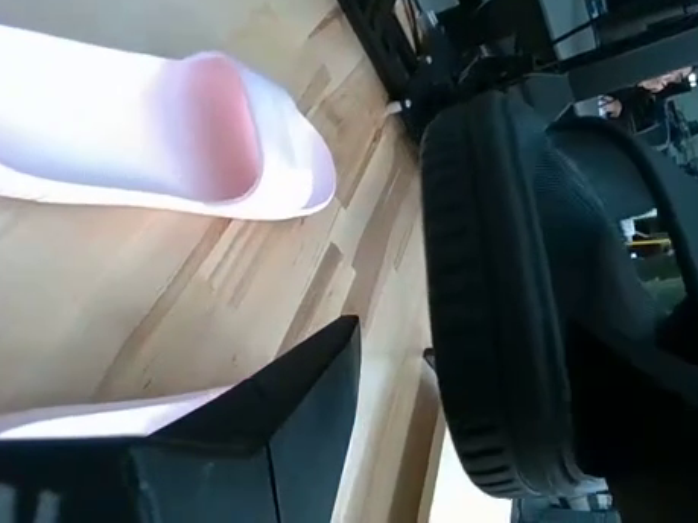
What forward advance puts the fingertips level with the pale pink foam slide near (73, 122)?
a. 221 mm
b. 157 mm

b. 157 mm

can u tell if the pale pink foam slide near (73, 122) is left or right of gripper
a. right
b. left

b. left

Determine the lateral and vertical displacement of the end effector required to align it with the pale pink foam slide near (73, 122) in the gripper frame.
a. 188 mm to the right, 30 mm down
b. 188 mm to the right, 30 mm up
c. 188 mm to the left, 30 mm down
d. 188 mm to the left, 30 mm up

d. 188 mm to the left, 30 mm up

